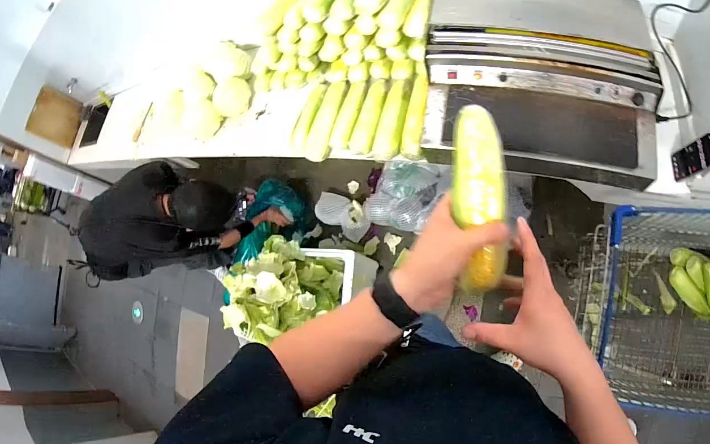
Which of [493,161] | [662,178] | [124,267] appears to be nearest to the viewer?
[493,161]

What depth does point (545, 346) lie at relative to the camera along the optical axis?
28.1 centimetres

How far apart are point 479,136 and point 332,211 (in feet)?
4.391

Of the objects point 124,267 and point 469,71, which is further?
point 124,267

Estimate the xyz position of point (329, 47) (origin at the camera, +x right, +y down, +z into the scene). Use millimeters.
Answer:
(-75, -435, 793)

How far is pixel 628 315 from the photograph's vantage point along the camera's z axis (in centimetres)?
72.5

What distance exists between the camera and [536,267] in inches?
11.96

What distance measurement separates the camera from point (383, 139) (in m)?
0.765

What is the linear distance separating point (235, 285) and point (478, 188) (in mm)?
1084

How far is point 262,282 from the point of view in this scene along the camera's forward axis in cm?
117.8

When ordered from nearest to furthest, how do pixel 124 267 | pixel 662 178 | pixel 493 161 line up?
1. pixel 493 161
2. pixel 662 178
3. pixel 124 267

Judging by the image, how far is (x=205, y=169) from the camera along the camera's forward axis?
1291 mm

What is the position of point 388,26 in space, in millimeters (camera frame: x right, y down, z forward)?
(59, -426, 668)

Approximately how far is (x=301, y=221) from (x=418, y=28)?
4.042 ft

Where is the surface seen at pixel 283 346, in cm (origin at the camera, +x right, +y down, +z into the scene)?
(-8.3, 13.6, 36.3)

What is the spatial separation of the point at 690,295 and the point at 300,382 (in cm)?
107.0

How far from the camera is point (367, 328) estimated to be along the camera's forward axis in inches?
14.39

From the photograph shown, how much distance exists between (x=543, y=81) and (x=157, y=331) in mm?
2533

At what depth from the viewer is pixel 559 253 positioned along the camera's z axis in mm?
1265

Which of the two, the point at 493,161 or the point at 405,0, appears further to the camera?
the point at 405,0

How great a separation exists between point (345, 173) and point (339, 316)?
148.0cm

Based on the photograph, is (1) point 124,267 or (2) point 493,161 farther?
(1) point 124,267

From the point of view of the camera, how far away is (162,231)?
1.118m
